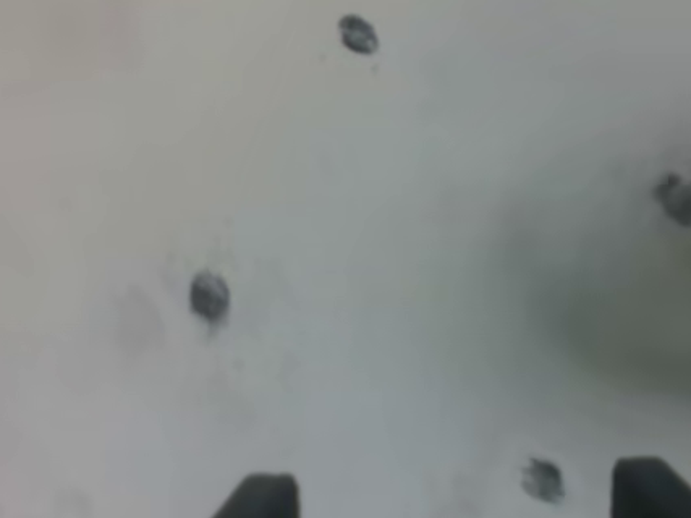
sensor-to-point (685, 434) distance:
8.7 inches
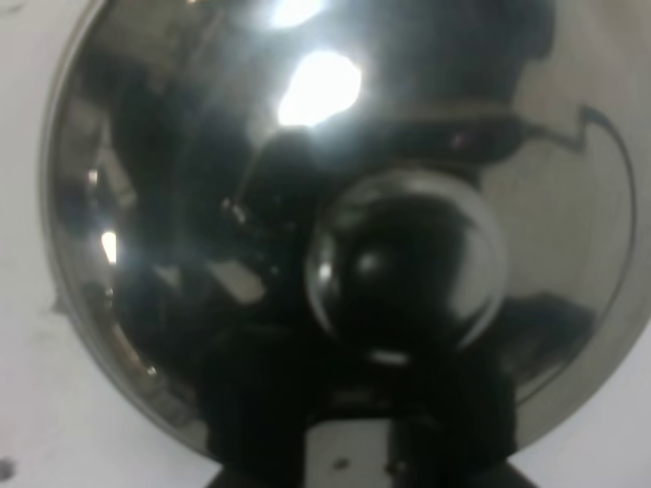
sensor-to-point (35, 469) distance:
9.3 inches
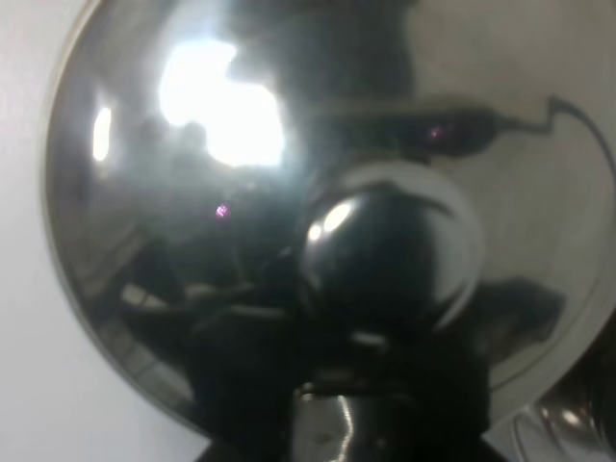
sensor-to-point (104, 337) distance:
6.9 inches
